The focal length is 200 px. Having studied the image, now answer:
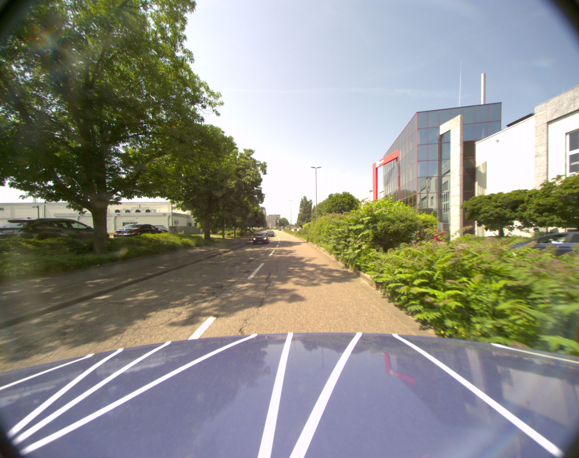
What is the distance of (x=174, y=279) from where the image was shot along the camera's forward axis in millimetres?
7386

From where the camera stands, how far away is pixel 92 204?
933cm

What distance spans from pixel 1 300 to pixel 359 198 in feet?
206

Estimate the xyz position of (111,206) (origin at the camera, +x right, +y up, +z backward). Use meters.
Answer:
(-8.68, 1.20, -9.88)

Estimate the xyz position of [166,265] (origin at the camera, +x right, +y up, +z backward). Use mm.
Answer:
(-5838, -1607, -9540)

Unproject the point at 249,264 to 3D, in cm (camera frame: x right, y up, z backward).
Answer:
(-206, -170, -1028)

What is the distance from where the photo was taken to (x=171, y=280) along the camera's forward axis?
7240 mm

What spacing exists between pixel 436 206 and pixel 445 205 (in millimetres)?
1197

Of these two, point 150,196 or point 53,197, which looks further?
point 150,196

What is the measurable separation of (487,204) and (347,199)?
38.1m

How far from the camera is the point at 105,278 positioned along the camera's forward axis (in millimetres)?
6986

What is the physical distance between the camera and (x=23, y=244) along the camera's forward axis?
26.1 ft

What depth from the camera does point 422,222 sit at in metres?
7.51

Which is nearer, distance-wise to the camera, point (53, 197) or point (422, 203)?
point (53, 197)

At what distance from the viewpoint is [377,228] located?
6.34m

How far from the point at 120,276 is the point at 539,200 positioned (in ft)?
79.7

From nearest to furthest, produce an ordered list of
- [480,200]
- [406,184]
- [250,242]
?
1. [480,200]
2. [250,242]
3. [406,184]

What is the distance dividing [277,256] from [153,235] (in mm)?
10449

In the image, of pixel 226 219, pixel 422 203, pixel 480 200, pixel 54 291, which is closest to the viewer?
pixel 54 291

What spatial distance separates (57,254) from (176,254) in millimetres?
5377

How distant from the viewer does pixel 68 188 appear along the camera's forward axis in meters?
9.65

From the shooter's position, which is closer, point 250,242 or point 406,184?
point 250,242

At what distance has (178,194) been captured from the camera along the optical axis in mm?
14731
